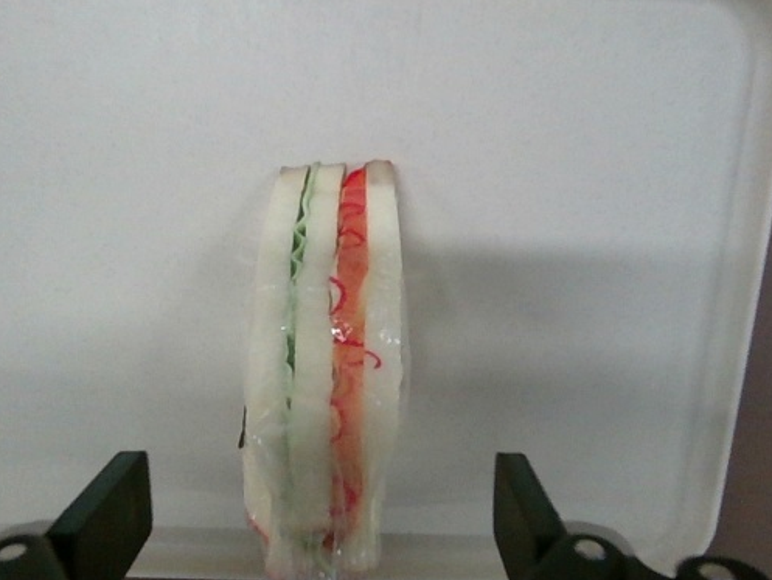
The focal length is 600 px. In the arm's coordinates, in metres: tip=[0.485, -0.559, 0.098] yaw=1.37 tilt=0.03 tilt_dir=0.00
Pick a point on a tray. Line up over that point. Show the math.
Tray: pixel (93, 104)
Going straight down, the gripper lands at: (332, 422)
Error right in the image ≈ -0.094 m
Error up in the image ≈ 0.102 m
Image right, in the arm's axes = (cos(yaw), sin(yaw)) = (cos(1.37), sin(1.37)) = (0.199, 0.980)
Image up, in the arm's axes = (-sin(yaw), cos(yaw)) = (-0.980, 0.199)
Move = error right × image right + error up × image up = -0.094 × (0.199, 0.980) + 0.102 × (-0.980, 0.199) = (-0.119, -0.072) m
Target = tip + move = (0.485, -0.559) + (-0.119, -0.072) = (0.366, -0.631) m
Length of the move = √((-0.119)² + (-0.072)²) = 0.139 m
Lined up to begin with (within 0.02 m)? 0.139 ≥ 0.02, so no
